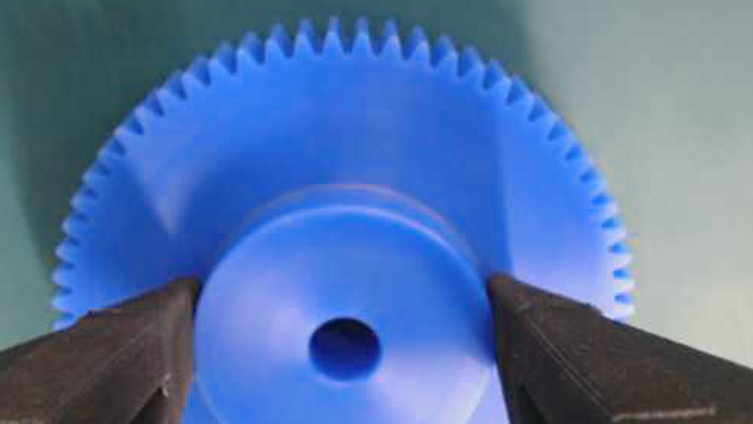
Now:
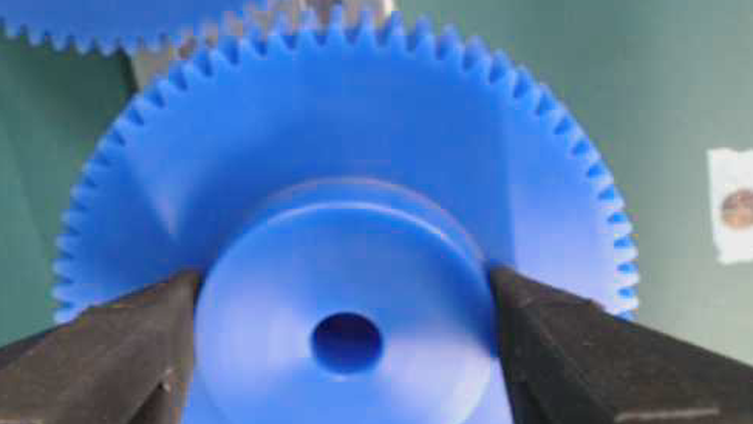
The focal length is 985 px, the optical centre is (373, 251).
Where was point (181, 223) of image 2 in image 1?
moved
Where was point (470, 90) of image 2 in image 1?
moved
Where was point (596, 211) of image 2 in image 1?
moved
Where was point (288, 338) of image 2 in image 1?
moved
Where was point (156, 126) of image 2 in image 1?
moved
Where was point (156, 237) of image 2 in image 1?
moved
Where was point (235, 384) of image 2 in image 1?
moved
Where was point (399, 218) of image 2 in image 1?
moved
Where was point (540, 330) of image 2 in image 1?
on the gripper
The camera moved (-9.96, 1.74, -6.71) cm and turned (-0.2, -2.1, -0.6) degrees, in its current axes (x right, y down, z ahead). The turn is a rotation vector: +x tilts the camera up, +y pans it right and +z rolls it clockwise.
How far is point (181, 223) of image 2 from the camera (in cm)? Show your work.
Match in image 1: it moved, so can't triangulate
Depth by eye ≈ 16.1 cm
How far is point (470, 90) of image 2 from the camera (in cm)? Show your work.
Match in image 1: it moved, so can't triangulate
Depth by eye ≈ 15.5 cm
